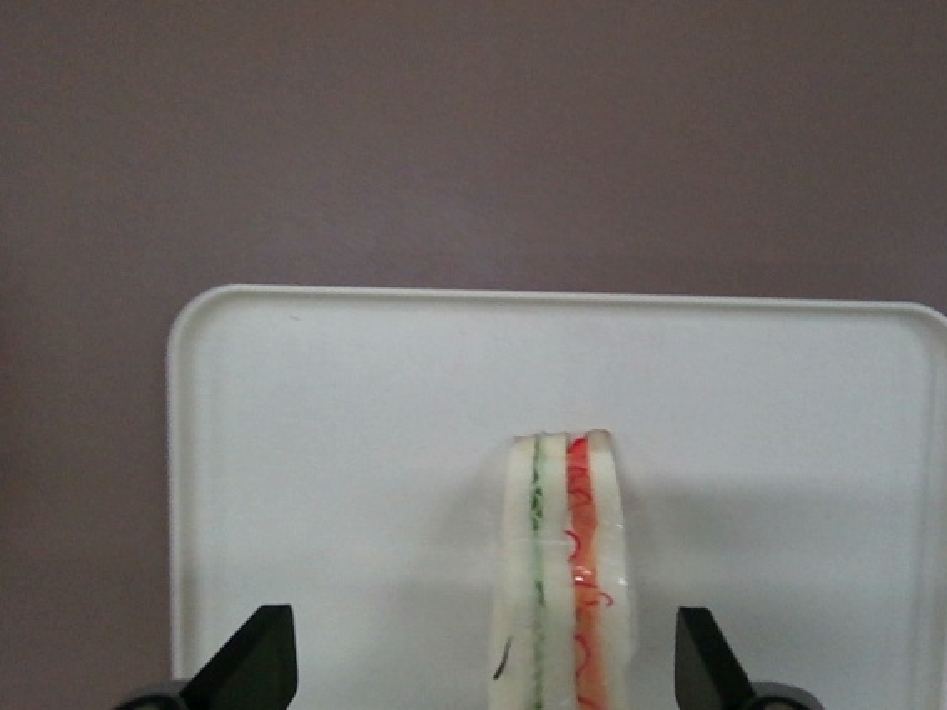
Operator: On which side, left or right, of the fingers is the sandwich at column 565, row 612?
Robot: It's right for the sandwich at column 565, row 612.
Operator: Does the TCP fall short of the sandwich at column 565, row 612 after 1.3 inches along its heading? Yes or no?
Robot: Yes.
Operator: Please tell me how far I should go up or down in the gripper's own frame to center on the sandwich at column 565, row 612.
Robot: It's 1.6 inches down in the gripper's frame.
